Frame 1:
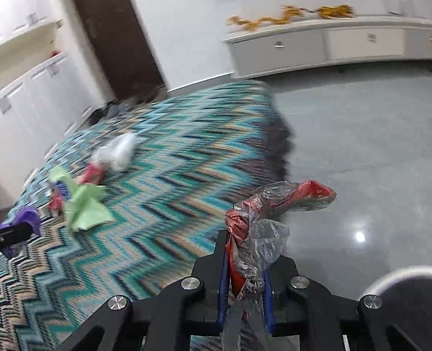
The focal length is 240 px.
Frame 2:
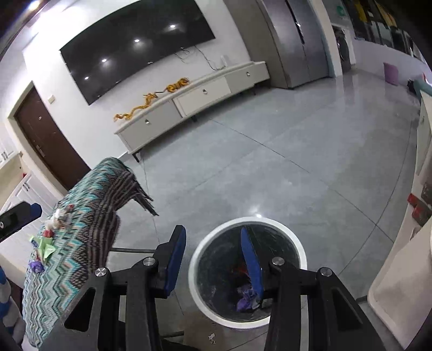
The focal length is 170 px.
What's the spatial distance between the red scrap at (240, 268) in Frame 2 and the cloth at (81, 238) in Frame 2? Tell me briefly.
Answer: About 0.42 m apart.
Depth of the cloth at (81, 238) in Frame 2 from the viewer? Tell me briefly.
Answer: Looks like 0.22 m.
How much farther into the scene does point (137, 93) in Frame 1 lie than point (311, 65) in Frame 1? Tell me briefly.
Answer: My estimate is 0.89 m.
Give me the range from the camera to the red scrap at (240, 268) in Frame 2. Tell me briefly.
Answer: Estimated at 0.45 m.
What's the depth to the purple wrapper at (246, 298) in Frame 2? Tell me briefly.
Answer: Maybe 0.38 m.
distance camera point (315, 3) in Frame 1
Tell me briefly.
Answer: Around 1.24 m.
